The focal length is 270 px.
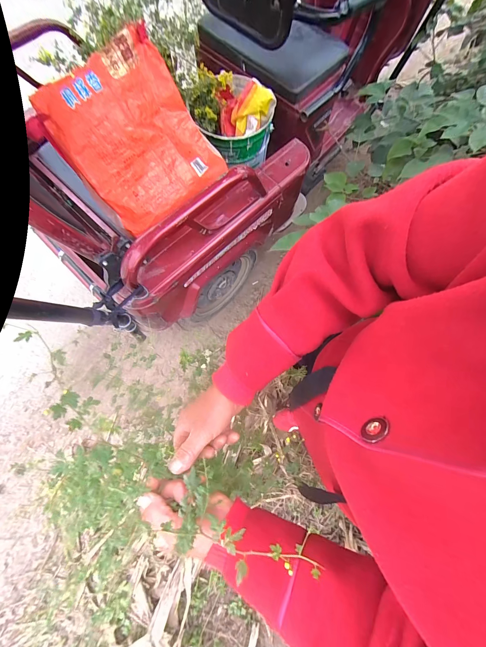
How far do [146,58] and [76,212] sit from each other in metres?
0.473

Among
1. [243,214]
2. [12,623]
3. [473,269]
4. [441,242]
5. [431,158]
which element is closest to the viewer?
[473,269]

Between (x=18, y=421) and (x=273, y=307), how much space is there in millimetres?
1408

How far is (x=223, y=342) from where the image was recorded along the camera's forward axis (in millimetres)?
1314

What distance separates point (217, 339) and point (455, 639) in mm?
1196

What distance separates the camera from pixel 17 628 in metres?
0.985

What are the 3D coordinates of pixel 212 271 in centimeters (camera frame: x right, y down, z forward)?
(-10.1, -17.4, 91.2)

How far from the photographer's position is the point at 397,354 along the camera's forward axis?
0.227 metres

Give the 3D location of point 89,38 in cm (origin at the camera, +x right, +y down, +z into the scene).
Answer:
(-39.6, -73.8, 70.8)

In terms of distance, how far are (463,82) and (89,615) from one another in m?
2.584

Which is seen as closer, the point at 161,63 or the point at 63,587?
the point at 161,63

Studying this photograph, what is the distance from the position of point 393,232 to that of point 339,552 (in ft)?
1.115

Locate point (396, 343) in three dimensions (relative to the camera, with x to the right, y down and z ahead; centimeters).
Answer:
(12.8, 1.7, 22.9)

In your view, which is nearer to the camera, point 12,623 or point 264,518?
point 264,518

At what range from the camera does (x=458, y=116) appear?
509 millimetres

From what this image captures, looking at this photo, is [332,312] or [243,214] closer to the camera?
[332,312]

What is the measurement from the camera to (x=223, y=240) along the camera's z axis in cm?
83.8

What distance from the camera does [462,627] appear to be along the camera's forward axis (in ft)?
0.488

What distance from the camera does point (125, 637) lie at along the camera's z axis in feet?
3.144

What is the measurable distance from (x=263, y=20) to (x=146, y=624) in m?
1.956

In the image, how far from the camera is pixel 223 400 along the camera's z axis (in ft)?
1.063

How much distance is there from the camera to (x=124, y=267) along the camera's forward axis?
0.630 meters

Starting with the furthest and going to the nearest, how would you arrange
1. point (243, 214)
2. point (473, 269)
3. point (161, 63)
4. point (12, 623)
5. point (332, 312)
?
1. point (12, 623)
2. point (243, 214)
3. point (161, 63)
4. point (332, 312)
5. point (473, 269)
